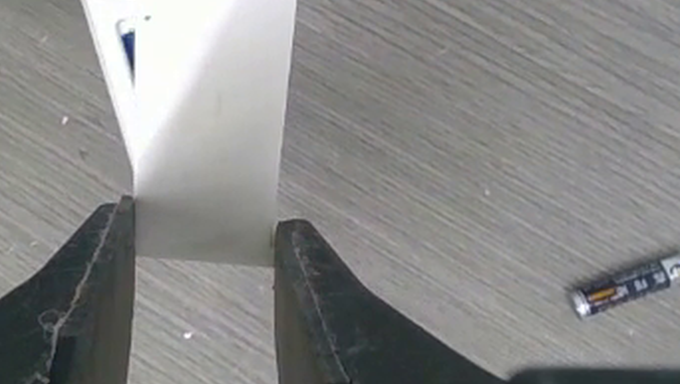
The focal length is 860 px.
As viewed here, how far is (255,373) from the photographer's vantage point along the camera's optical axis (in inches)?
12.94

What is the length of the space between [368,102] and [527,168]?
0.062 meters

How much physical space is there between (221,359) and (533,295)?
0.117m

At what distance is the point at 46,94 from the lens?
32.2cm

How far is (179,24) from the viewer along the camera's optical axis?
5.00 inches

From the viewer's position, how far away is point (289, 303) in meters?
0.110

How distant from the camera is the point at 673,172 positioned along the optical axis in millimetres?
321

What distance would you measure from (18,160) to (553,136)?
0.202m

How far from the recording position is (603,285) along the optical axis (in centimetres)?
32.0

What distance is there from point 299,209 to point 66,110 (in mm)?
98

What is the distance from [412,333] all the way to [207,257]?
0.062m

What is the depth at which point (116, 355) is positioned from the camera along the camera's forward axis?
11.4cm

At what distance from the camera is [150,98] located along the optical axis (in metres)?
0.133

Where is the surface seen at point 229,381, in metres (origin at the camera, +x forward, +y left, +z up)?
(0.329, 0.043, -0.071)

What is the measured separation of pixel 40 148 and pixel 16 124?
14 mm

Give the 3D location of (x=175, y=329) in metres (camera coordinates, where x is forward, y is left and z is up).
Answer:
(0.328, 0.064, -0.052)

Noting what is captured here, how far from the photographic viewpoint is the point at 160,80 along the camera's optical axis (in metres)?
0.131

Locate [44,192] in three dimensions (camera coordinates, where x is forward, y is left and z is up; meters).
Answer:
(0.325, 0.116, 0.000)
